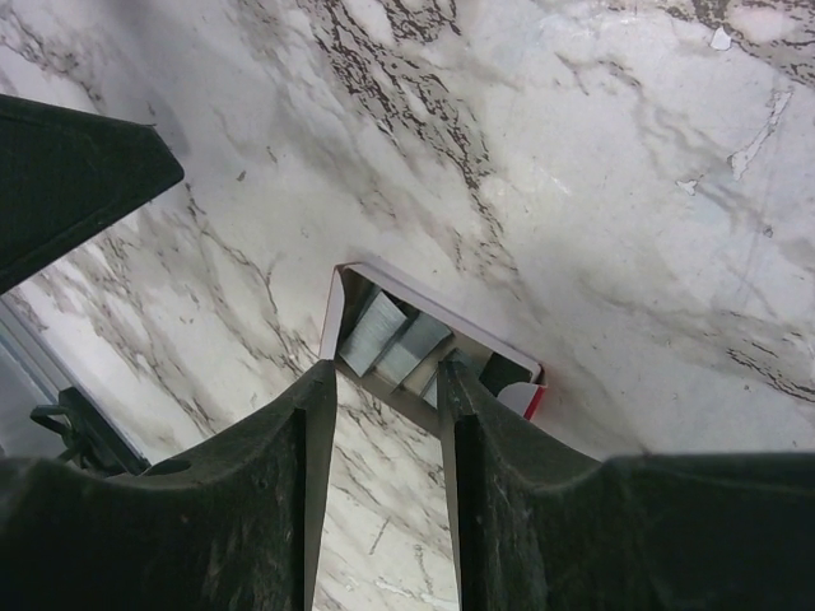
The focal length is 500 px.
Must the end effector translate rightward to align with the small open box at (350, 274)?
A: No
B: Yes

A

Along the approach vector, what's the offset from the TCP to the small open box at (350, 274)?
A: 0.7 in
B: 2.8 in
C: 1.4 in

C

